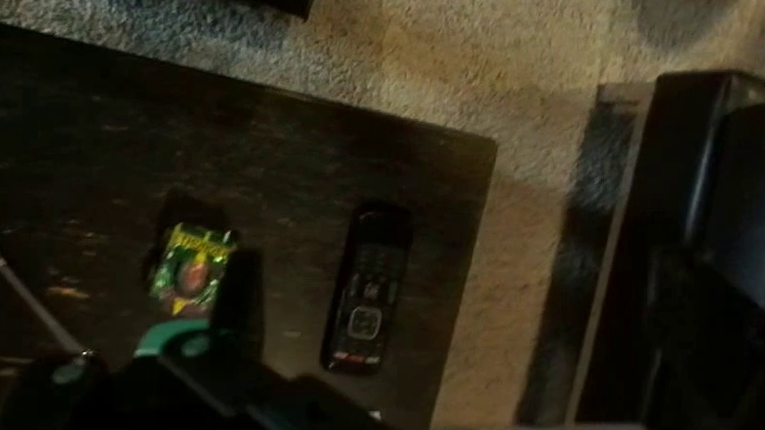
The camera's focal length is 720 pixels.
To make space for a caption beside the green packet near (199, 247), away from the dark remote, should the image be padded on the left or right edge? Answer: left
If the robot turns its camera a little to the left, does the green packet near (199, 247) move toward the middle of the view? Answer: yes
